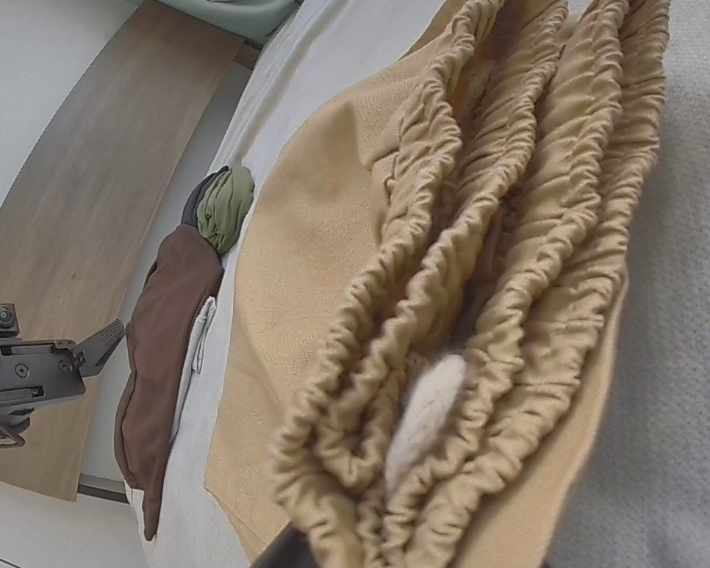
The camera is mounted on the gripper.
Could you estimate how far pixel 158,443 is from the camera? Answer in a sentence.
Along the camera's viewing axis, pixel 158,443 is 0.416 m out.
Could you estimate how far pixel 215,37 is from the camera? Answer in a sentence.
Along the camera's viewing axis, pixel 215,37 is 1.150 m out.
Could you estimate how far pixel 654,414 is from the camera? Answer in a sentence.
Along the camera's viewing axis, pixel 654,414 is 0.062 m out.
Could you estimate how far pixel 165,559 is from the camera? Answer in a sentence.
Along the camera's viewing axis, pixel 165,559 is 0.337 m out.
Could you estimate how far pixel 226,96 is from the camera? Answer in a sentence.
Along the camera's viewing axis, pixel 226,96 is 1.145 m out.
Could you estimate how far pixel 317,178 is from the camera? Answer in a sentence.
Along the camera's viewing axis, pixel 317,178 is 0.161 m out.
